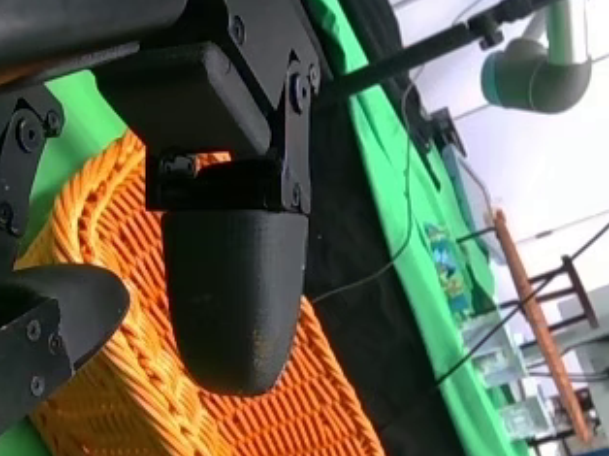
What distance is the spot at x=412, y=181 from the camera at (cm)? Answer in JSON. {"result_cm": 105.9}
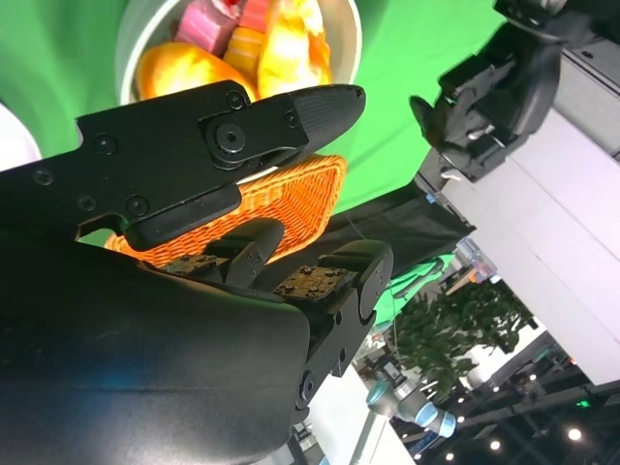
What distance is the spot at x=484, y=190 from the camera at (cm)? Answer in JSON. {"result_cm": 223.8}
